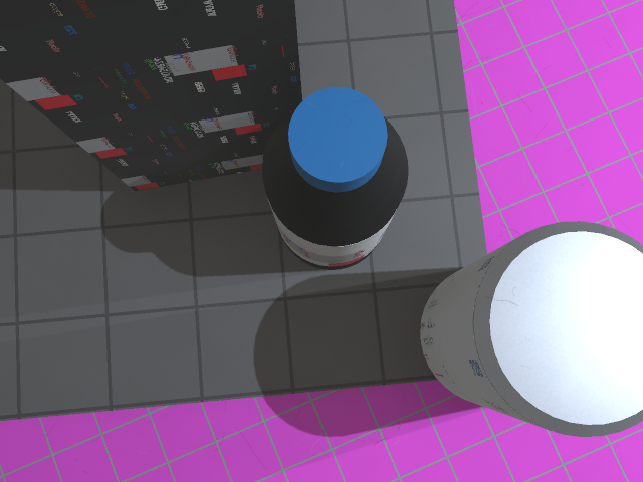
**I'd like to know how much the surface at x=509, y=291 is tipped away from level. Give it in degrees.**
0

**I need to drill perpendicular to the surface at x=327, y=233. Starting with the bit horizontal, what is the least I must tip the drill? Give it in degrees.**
28

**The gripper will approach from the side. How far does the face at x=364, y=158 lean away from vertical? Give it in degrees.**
90

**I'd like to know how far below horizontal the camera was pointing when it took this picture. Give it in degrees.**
81

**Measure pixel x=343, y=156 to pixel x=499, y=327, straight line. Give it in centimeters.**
7.0

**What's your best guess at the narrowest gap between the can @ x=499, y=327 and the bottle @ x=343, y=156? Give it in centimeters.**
3.5

